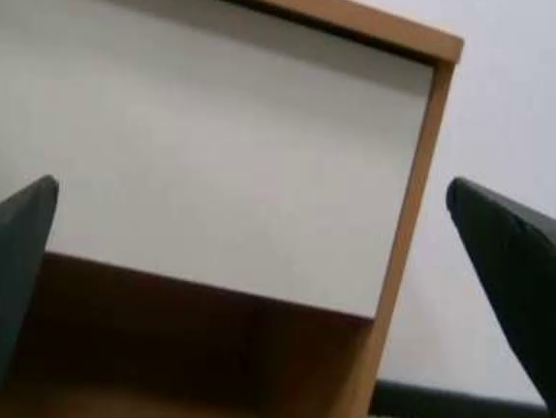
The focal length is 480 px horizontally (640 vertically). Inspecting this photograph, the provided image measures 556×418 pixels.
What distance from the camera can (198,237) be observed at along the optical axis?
318 mm

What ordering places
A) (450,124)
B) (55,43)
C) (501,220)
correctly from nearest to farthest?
1. (501,220)
2. (55,43)
3. (450,124)

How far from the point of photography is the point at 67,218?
11.57 inches

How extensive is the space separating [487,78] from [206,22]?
21.81 inches

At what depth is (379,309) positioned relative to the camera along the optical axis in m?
0.368

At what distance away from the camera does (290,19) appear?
0.973 ft

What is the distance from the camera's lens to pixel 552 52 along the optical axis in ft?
2.415

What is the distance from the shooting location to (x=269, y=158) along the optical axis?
0.316m

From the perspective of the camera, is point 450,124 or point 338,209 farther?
point 450,124

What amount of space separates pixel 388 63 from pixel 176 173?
0.149m

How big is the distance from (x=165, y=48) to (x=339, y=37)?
0.363 ft

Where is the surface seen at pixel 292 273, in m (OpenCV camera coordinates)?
(0.009, 0.034, 0.342)

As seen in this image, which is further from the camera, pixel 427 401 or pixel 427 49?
pixel 427 401

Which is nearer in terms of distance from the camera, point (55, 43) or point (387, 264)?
point (55, 43)

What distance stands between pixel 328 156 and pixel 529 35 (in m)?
0.533

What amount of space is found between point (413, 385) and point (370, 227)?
0.525 meters

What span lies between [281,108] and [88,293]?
413 mm

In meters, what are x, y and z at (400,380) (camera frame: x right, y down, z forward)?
(0.193, 0.206, 0.803)

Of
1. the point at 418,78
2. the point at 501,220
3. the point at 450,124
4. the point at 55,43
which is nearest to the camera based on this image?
the point at 501,220

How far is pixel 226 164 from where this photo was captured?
310 mm

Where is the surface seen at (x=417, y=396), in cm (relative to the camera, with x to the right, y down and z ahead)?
(22.1, 22.4, 80.8)

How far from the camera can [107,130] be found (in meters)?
0.286

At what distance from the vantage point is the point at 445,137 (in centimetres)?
72.2
